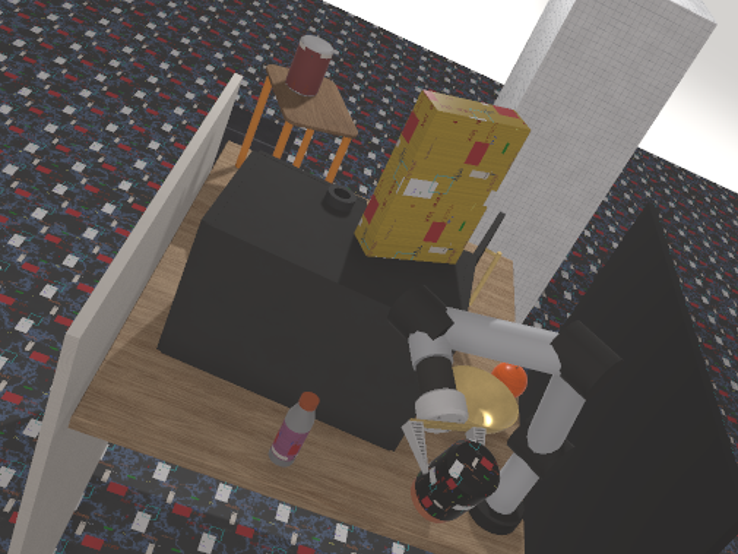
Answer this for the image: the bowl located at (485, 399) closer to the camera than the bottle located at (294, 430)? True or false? false
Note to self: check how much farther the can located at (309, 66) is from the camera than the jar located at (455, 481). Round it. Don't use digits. seventy-nine centimetres
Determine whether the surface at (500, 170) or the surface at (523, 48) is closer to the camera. the surface at (500, 170)
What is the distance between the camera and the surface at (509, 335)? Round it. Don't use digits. one hundred twenty-three centimetres
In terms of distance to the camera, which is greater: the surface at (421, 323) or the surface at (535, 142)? the surface at (535, 142)
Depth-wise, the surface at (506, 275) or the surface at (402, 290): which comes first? the surface at (402, 290)
